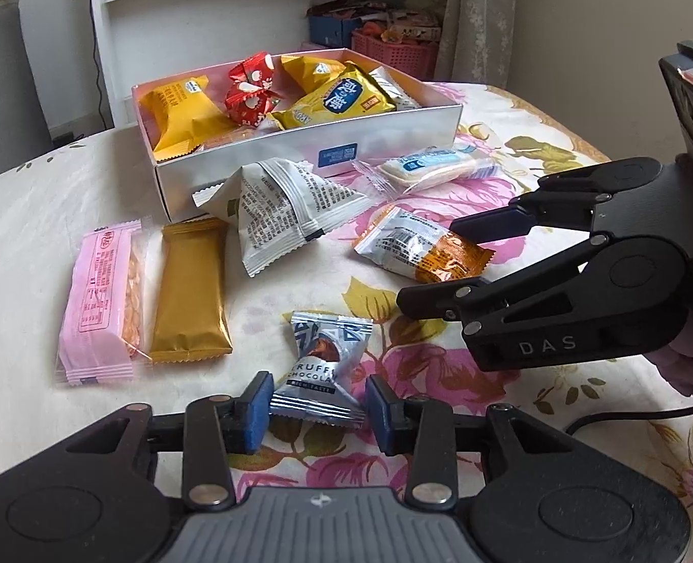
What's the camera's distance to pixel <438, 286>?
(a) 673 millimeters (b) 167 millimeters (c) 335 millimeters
(b) 167 millimeters
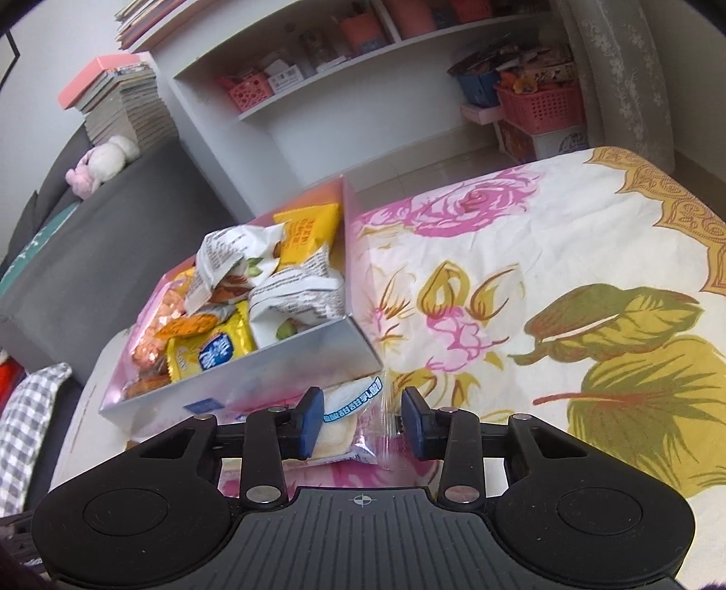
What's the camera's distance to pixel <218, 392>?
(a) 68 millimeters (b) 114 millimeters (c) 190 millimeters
(c) 190 millimeters
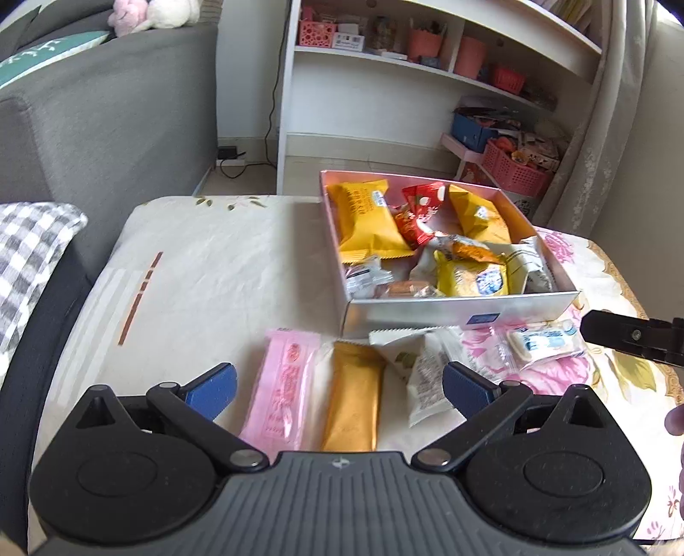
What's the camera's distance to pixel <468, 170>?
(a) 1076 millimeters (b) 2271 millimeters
(a) 1076 millimeters
